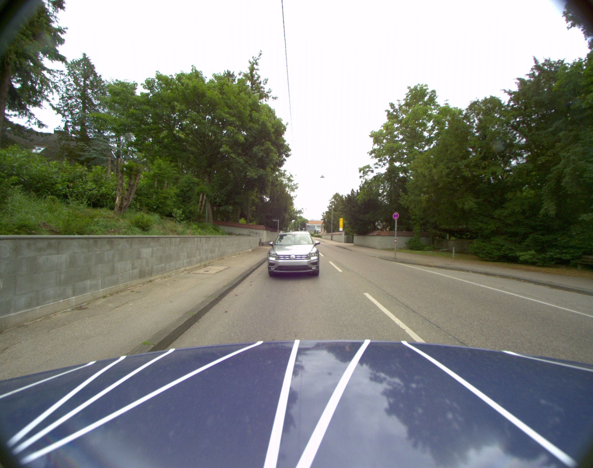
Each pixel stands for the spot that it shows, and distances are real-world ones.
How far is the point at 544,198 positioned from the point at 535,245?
8.89 feet

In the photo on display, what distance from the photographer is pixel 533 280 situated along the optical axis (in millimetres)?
7908

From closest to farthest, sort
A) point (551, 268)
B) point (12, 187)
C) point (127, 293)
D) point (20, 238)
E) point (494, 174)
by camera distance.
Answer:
point (20, 238), point (127, 293), point (12, 187), point (551, 268), point (494, 174)

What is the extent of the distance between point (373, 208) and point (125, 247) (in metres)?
24.3

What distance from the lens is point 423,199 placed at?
1272 centimetres

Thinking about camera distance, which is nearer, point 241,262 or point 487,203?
point 241,262

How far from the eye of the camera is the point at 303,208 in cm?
3831

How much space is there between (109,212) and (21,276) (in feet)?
21.7

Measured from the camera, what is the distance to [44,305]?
321cm

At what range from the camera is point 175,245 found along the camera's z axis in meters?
6.65

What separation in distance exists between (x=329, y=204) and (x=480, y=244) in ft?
165

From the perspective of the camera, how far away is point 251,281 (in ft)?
24.3

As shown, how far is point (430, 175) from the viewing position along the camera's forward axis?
12.2 m

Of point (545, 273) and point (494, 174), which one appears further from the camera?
point (494, 174)

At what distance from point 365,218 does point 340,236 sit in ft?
53.7

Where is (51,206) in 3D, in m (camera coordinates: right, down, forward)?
(-6.87, -0.83, 5.82)

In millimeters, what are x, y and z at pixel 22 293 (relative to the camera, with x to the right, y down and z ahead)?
(-3903, 817, 2950)

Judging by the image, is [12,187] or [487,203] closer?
[12,187]

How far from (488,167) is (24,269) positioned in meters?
18.1

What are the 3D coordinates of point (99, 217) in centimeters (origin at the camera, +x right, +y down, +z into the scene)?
(-606, -59, 636)

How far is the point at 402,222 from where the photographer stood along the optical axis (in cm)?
2469

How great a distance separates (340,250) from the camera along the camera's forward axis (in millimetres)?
21515

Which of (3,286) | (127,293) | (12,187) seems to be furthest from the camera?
(12,187)
